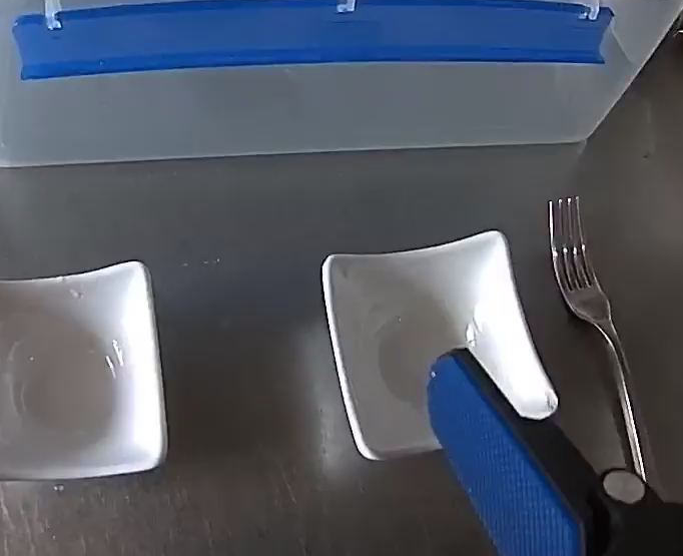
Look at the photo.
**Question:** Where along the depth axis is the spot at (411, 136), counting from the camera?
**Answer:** approximately 12.4 in

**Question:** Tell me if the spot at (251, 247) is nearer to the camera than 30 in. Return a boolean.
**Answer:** true

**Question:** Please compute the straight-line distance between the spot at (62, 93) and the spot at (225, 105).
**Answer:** approximately 2.9 in

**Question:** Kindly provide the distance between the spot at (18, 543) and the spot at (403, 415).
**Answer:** approximately 6.9 in

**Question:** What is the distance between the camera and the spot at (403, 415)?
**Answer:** approximately 10.4 in

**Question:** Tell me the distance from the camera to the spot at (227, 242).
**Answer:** approximately 12.4 in

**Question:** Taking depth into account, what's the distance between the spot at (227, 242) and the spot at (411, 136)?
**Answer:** approximately 4.3 in

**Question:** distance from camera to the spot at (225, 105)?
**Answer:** approximately 10.5 in

